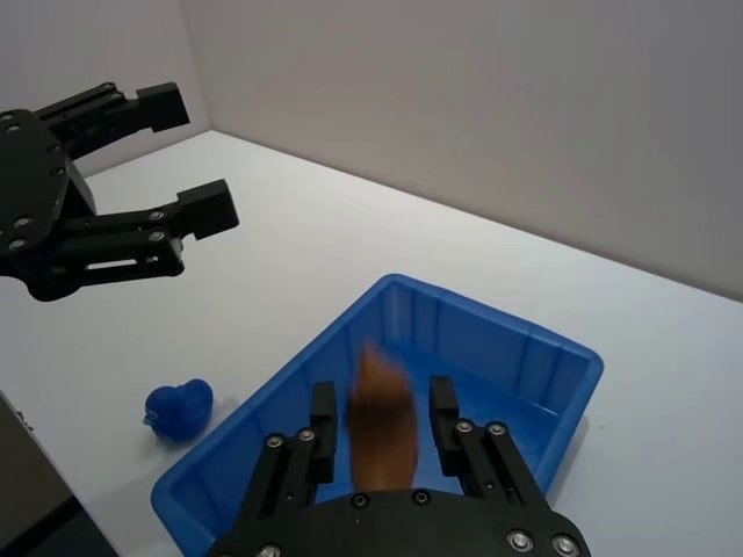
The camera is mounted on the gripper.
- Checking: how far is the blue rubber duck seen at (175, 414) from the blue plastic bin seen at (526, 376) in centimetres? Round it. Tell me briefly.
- Close to 26 cm.
